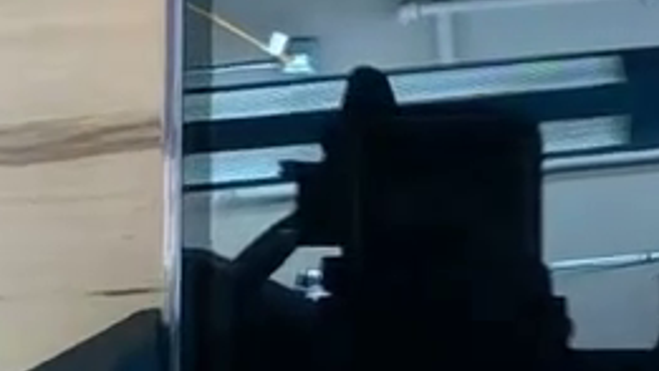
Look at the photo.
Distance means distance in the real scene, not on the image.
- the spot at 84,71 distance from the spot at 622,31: 7.4 cm.
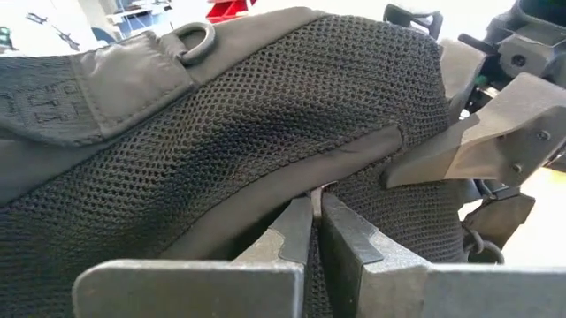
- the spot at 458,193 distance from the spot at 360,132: 6.3 cm.
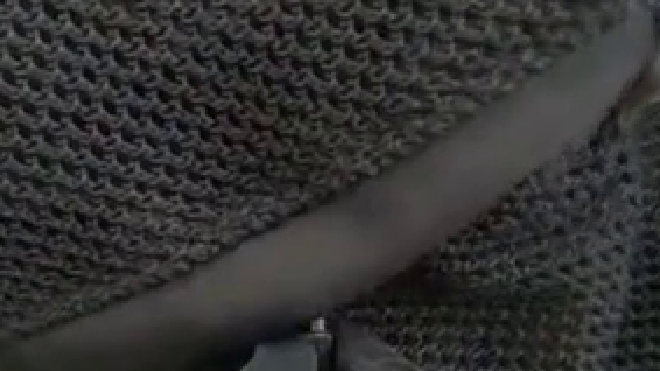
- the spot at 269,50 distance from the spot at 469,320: 4.9 cm.
